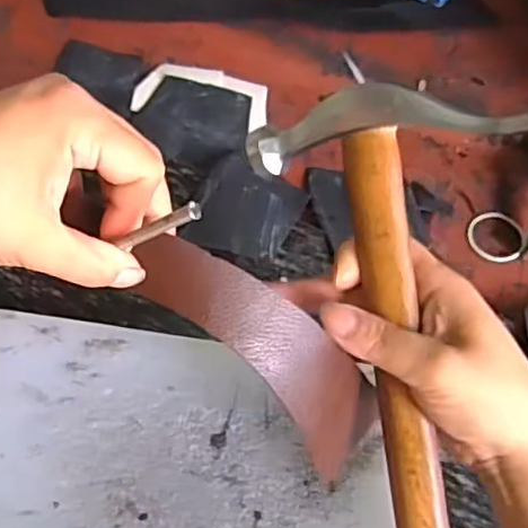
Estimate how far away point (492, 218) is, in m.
0.523
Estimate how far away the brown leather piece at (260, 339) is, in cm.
31.4
